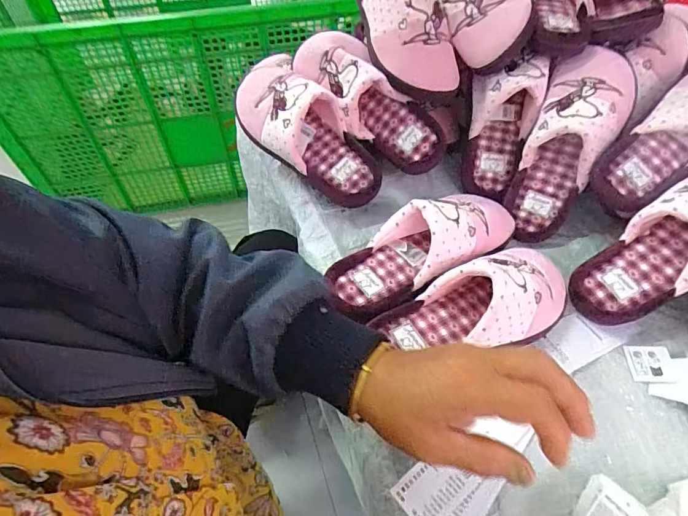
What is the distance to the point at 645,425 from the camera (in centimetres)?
41.4

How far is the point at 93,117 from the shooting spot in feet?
3.188

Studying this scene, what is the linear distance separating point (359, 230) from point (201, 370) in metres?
0.272

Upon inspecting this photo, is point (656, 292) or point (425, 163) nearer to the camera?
point (656, 292)

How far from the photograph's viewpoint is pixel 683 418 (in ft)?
1.361

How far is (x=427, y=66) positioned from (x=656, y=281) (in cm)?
34.4

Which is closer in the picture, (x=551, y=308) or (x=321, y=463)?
(x=551, y=308)

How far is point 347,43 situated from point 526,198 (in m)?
0.303

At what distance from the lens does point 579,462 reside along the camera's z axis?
15.55 inches

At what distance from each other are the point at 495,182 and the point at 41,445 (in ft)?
1.768

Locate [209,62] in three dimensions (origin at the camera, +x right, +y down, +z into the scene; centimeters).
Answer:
(-28.8, -41.7, 93.5)

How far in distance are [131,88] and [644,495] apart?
107.0 cm

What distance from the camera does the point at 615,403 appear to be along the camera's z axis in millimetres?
425

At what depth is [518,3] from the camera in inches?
20.73

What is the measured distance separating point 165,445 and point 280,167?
0.412m

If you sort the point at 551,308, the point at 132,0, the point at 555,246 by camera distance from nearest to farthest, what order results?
the point at 551,308 < the point at 555,246 < the point at 132,0

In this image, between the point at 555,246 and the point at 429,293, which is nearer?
the point at 429,293

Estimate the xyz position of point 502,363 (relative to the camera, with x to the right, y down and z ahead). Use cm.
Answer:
(9.9, 6.6, 27.4)

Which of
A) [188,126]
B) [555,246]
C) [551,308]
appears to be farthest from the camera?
[188,126]

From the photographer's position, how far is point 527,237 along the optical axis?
545mm

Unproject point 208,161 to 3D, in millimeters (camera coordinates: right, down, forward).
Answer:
(-346, -247, 1118)

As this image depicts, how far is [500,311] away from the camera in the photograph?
15.86 inches

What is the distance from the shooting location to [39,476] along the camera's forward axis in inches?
7.26
